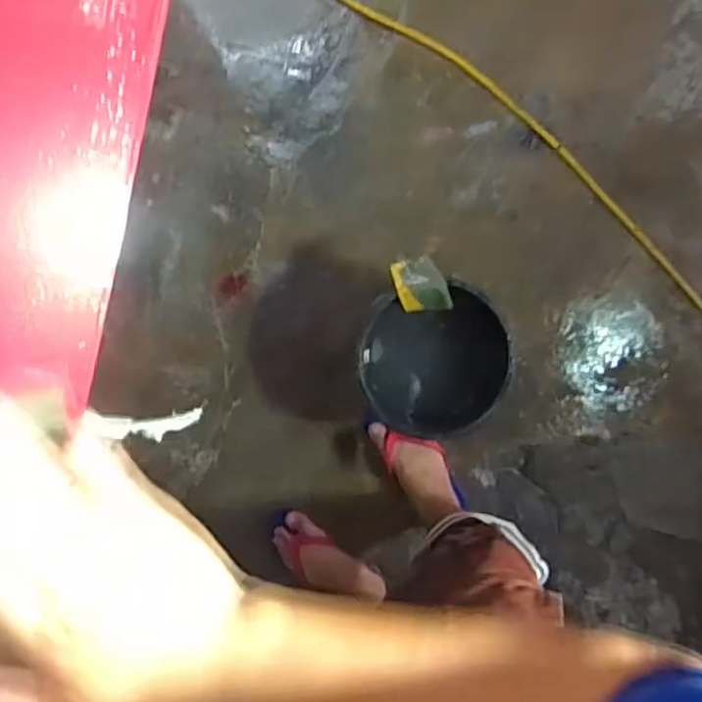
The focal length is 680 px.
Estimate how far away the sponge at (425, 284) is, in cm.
115.1
